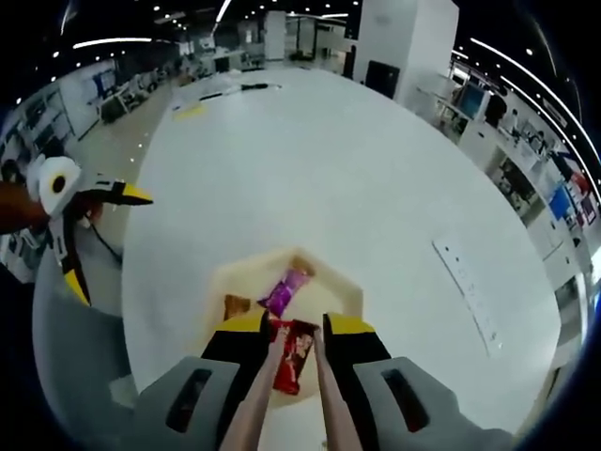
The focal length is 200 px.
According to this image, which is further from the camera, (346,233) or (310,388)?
(346,233)

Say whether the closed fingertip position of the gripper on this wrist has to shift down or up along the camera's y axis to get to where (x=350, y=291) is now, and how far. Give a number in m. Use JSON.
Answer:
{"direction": "down", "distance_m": 0.029}

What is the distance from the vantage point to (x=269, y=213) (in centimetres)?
34.8

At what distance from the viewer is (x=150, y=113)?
2.99 metres

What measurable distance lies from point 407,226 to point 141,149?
3.28 metres

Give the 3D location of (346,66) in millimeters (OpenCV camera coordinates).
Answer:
(840, -2740, 2497)

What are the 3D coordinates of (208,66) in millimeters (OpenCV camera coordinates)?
(-2214, -3980, 3342)

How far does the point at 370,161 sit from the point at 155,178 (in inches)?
21.68

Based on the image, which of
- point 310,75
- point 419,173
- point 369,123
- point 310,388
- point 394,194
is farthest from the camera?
point 310,75

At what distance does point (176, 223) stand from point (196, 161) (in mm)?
196

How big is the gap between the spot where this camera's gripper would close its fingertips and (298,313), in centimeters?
13.1

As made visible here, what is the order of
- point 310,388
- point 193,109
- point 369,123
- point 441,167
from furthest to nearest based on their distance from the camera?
point 193,109, point 369,123, point 441,167, point 310,388

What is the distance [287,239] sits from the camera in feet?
1.05

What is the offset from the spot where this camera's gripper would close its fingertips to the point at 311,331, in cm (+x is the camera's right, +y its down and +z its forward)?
(0.5, 7.2, 9.3)

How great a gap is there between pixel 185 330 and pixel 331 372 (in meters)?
0.25

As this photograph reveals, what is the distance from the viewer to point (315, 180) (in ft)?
1.33

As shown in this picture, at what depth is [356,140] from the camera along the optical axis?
52.4 cm

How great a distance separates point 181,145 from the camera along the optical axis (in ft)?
1.61

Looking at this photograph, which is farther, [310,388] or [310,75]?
[310,75]

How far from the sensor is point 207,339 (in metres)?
0.22

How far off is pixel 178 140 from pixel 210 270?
478 mm

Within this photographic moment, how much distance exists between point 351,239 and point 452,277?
21.8 centimetres

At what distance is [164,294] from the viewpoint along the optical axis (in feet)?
0.81

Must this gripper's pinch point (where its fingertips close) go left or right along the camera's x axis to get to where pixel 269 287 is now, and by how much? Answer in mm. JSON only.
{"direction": "left", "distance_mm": 49}

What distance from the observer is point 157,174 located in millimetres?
411

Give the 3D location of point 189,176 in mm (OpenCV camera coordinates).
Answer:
(-251, -118, 403)

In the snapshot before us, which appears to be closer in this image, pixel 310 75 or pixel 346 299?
pixel 346 299
